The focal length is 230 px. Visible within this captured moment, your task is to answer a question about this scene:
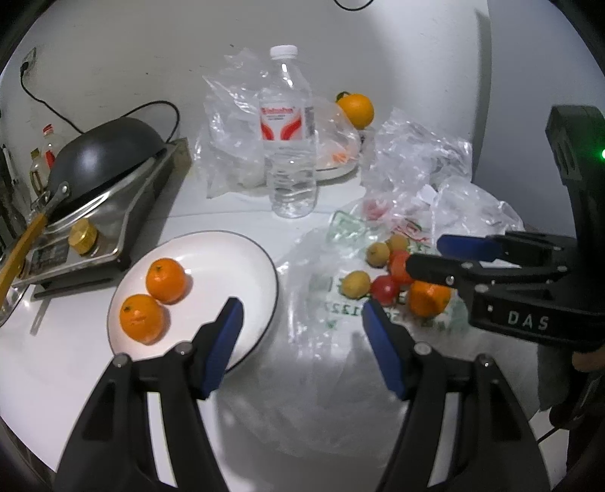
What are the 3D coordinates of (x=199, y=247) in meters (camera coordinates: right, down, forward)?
(-0.114, 0.003, 0.244)

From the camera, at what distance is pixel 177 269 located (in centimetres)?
19.9

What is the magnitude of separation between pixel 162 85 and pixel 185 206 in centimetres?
35.8

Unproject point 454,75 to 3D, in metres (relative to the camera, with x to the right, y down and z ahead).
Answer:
(0.506, -0.558, 0.479)

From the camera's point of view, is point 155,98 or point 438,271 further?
point 155,98

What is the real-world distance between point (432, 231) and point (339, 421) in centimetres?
21.3

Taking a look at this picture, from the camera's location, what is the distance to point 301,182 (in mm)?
286

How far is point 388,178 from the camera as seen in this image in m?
0.264

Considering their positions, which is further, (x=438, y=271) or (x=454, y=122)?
(x=454, y=122)

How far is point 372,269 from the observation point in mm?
236

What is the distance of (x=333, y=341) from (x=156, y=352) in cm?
15.5

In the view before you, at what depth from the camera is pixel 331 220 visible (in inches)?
10.50

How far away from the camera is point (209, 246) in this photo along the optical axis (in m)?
0.244

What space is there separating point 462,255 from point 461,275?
63 mm

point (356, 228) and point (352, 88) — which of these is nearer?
point (356, 228)

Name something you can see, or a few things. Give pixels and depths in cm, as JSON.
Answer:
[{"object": "white plate", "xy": [212, 249], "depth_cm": 24.2}]

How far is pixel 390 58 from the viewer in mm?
450

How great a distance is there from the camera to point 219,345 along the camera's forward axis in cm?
8.3
